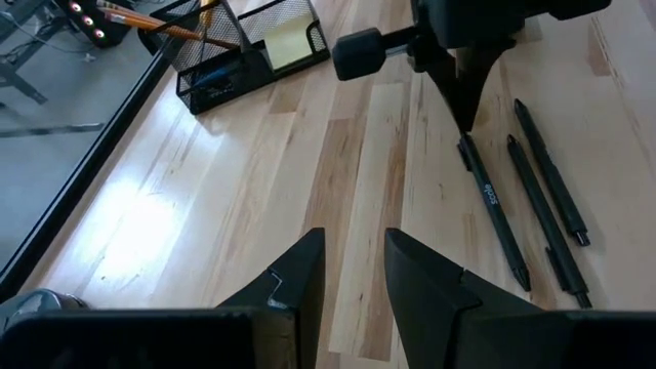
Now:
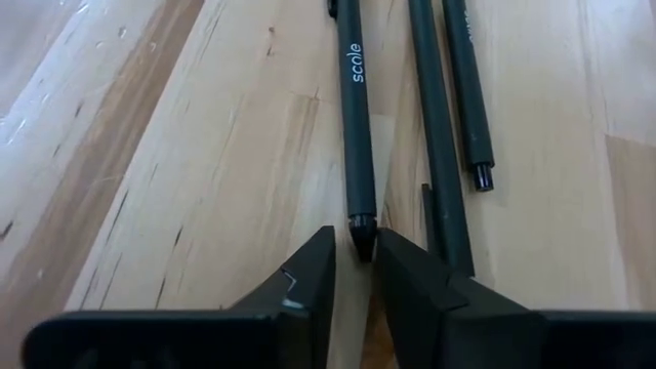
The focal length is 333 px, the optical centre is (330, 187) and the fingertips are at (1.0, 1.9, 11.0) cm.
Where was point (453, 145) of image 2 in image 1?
[558, 225]
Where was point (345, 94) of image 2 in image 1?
[489, 211]
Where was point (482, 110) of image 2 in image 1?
[571, 201]
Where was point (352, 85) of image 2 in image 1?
[492, 205]
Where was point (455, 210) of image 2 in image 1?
[567, 259]
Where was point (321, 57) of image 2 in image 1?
[469, 193]
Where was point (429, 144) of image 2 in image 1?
[542, 224]
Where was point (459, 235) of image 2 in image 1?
[573, 271]
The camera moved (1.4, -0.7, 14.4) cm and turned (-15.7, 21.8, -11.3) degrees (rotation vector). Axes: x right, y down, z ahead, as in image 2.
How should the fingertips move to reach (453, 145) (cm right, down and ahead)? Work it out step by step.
Same point in image 1: (558, 225)
Lens distortion: small
Corrected for the turn = (558, 225) rotated by (15.7, -21.8, 11.3) degrees = (402, 160)
Parallax in x = 402 - 453 = -51 px
Pixels from centre = 402 - 330 = 72 px
Depth = (focal length * move right - pixels from centre * move ahead) / parallax = (333 * 1.4 - 72 * 14.4) / (-51) = (466.2 - 1036.8) / (-51) = -570.6 / (-51) = 11.2 cm
Right of the camera = (x - centre x) * depth / focal length = (453 - 330) * 11.2 / 333 = 4.1 cm
Down from the camera = (y - centre y) * depth / focal length = (145 - 187) * 11.2 / 333 = -1.4 cm
From the fingertips = (right, down, depth) - fingertips = (4.1, -1.4, 11.2) - (1.0, 1.9, 11.0) = (3.1, -3.3, 0.2) cm
If I closed now, would that point be between the fingertips? no
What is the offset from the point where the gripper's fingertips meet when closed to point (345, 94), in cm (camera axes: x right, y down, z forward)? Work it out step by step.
Same point in image 1: (489, 211)
Lens distortion: small
Corrected for the turn = (489, 211) rotated by (15.7, -21.8, 11.3) degrees = (354, 137)
Parallax in y = 137 - 94 = 43 px
Pixels from centre = 137 - 187 = -50 px
Depth = (focal length * move down - pixels from centre * move ahead) / parallax = (333 * (-0.7) - (-50) * 14.4) / 43 = (-233.1 - (-720)) / 43 = 486.9 / 43 = 11.3 cm
Right of the camera = (x - centre x) * depth / focal length = (345 - 330) * 11.3 / 333 = 0.5 cm
Down from the camera = (y - centre y) * depth / focal length = (94 - 187) * 11.3 / 333 = -3.2 cm
From the fingertips = (right, down, depth) - fingertips = (0.5, -3.2, 11.3) - (1.0, 1.9, 11.0) = (-0.5, -5.1, 0.3) cm
If I closed now, would that point be between the fingertips? no
